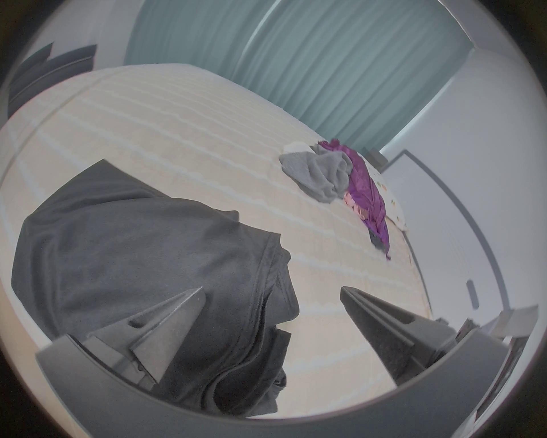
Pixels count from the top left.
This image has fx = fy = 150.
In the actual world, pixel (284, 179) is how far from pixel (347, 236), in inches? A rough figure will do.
~8 in
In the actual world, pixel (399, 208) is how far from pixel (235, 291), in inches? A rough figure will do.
~42 in
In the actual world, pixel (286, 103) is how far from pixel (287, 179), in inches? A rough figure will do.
~51 in
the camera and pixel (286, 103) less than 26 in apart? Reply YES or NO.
NO
